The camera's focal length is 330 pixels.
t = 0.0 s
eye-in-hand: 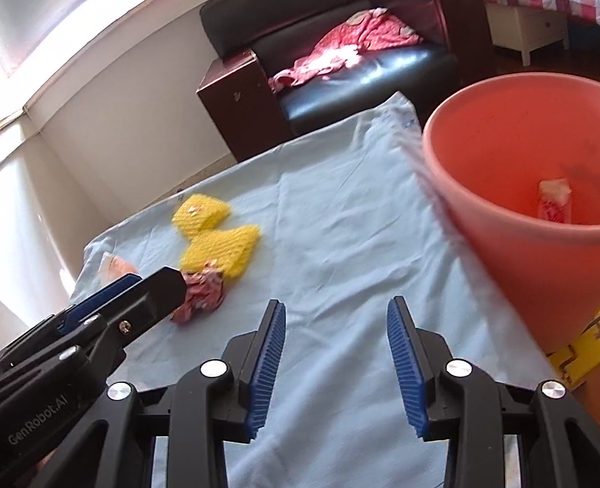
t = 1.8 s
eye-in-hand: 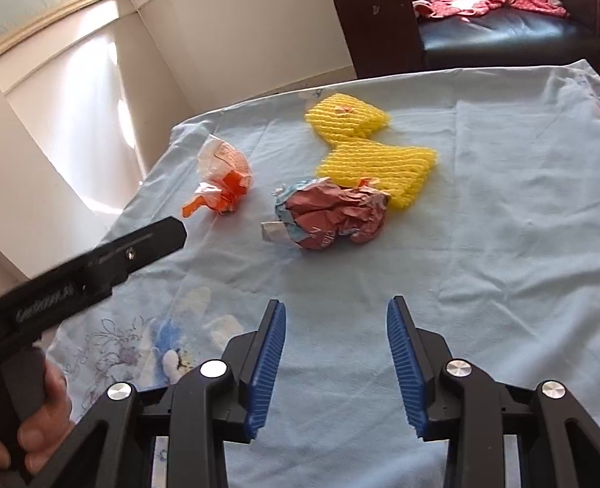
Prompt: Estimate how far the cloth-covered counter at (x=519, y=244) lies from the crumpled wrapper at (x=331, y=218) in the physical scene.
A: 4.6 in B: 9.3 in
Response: A

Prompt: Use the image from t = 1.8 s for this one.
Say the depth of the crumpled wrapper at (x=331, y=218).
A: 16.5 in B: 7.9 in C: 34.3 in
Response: B

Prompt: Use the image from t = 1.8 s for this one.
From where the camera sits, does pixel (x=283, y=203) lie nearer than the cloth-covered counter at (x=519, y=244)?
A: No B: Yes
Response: A

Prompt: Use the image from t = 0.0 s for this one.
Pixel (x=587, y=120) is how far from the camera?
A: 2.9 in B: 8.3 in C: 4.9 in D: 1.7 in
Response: B

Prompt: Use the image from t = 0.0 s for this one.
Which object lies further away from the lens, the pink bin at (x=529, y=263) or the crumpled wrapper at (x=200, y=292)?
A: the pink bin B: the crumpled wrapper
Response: B

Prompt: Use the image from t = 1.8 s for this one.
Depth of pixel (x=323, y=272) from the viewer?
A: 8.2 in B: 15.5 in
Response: A

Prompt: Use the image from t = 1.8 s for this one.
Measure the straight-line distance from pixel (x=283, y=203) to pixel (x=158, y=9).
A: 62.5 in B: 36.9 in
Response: A

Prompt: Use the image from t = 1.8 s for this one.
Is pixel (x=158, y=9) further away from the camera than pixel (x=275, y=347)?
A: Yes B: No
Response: A

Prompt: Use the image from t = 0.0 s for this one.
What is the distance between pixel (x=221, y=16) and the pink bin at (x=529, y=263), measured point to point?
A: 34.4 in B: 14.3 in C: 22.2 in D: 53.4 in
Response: D

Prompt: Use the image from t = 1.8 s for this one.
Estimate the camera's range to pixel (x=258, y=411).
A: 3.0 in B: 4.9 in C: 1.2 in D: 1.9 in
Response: A

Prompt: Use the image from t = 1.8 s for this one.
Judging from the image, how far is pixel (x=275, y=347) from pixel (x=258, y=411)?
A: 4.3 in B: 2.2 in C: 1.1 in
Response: C

